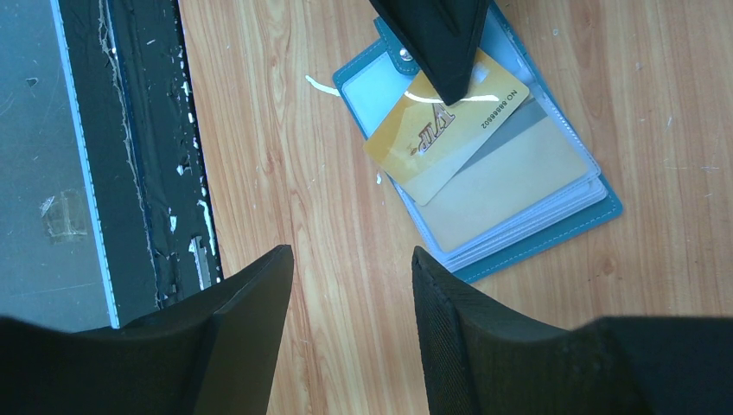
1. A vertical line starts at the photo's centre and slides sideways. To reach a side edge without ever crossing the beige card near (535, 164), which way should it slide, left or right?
left
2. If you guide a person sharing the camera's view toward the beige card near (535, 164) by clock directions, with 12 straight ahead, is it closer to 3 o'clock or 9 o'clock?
3 o'clock
